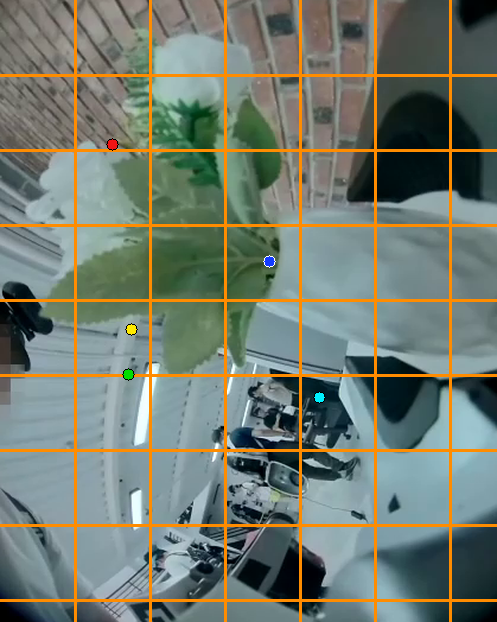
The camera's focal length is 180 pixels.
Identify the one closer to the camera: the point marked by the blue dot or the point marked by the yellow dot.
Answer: The point marked by the blue dot
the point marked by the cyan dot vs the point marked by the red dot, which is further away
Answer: The point marked by the cyan dot
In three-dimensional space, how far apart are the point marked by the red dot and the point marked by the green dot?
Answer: 2.54 m
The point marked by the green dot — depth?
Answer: 2.14 m
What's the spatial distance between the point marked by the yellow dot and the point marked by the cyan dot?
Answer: 2.07 m
